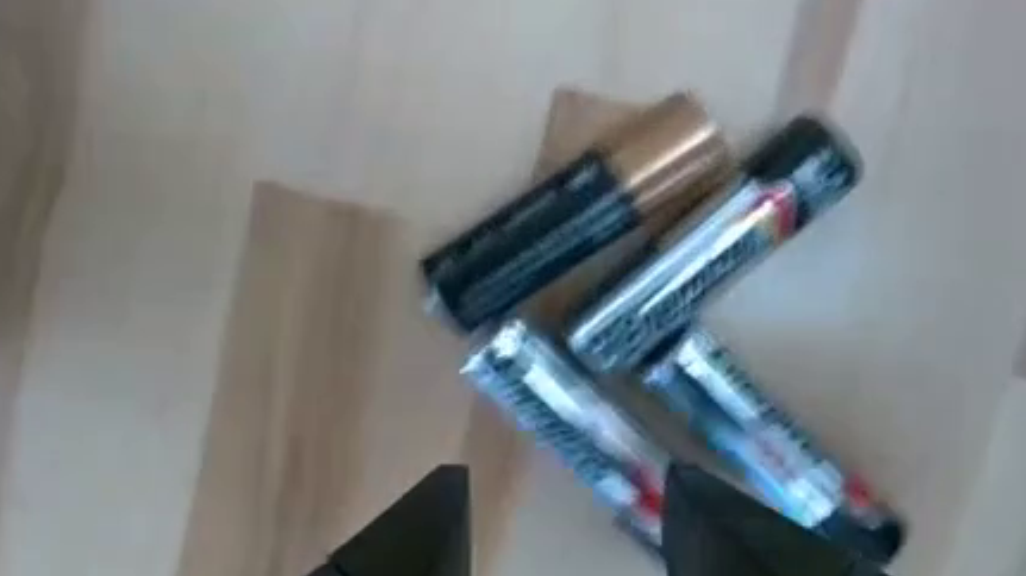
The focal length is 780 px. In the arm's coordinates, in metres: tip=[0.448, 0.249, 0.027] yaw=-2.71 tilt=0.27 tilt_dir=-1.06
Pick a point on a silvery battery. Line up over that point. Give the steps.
Silvery battery: pixel (517, 367)
Going straight down, the gripper lands at: (548, 467)
Error right in the image ≈ -0.006 m
Error up in the image ≈ 0.018 m
Image right, in the arm's axes = (cos(yaw), sin(yaw)) = (cos(-2.71), sin(-2.71)) = (-0.908, -0.418)
Image up, in the arm's axes = (-sin(yaw), cos(yaw)) = (0.418, -0.908)
Move = error right × image right + error up × image up = -0.006 × (-0.908, -0.418) + 0.018 × (0.418, -0.908) = (0.013, -0.014) m
Goal = tip + move = (0.448, 0.249) + (0.013, -0.014) = (0.461, 0.235) m
Length of the move = √(0.013² + (-0.014)²) = 0.019 m
Lined up already (within 0.02 m)? 0.019 < 0.02, so yes
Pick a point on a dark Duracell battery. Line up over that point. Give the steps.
Dark Duracell battery: pixel (660, 160)
Going straight down, the gripper lands at: (548, 467)
Error right in the image ≈ 0.016 m
Error up in the image ≈ 0.049 m
Image right, in the arm's axes = (cos(yaw), sin(yaw)) = (cos(-2.71), sin(-2.71)) = (-0.908, -0.418)
Image up, in the arm's axes = (-sin(yaw), cos(yaw)) = (0.418, -0.908)
Move = error right × image right + error up × image up = 0.016 × (-0.908, -0.418) + 0.049 × (0.418, -0.908) = (0.006, -0.051) m
Goal = tip + move = (0.448, 0.249) + (0.006, -0.051) = (0.454, 0.198) m
Length of the move = √(0.006² + (-0.051)²) = 0.051 m
Lined up already (within 0.02 m)? 0.051 ≥ 0.02, so no
